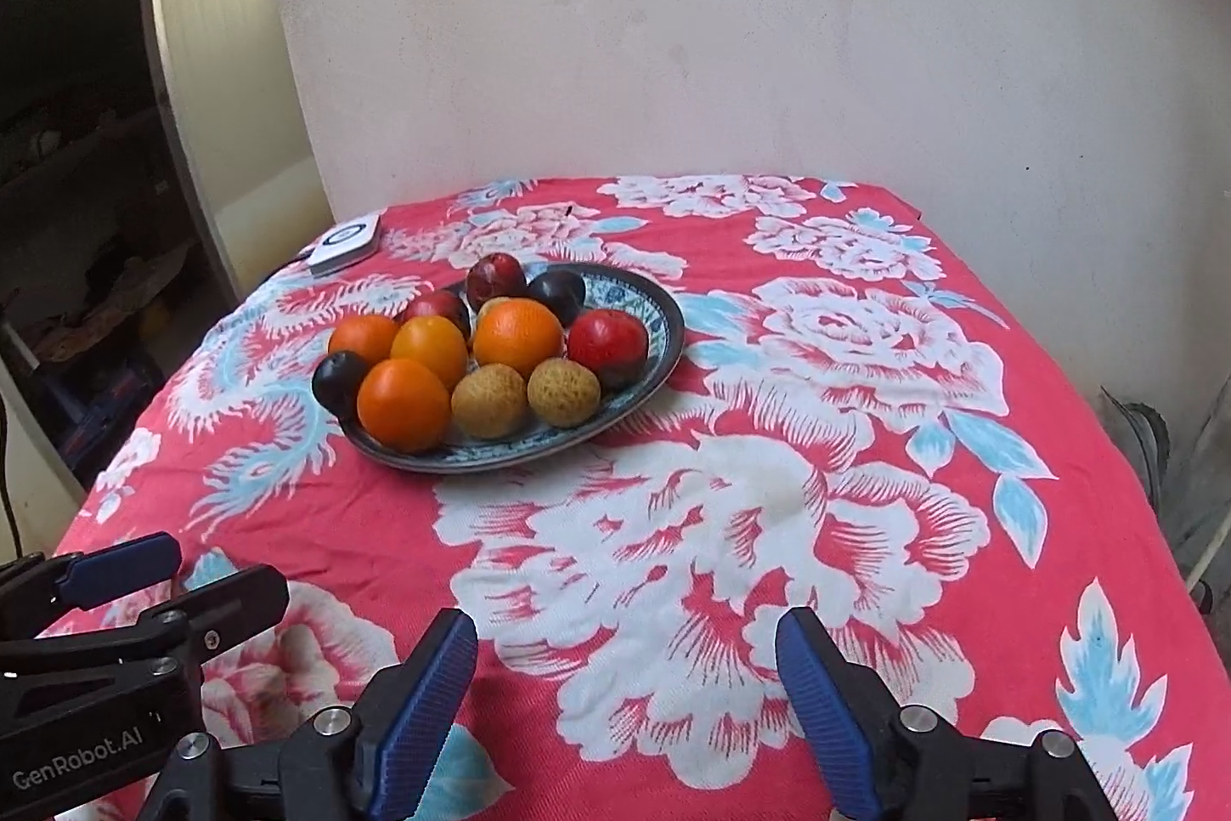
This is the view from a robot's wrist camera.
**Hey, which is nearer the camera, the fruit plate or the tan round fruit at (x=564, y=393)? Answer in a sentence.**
Pretty sure it's the tan round fruit.

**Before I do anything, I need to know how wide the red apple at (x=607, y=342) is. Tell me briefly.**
Somewhere near 29 mm.

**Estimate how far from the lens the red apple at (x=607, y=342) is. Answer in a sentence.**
That's 172 mm.

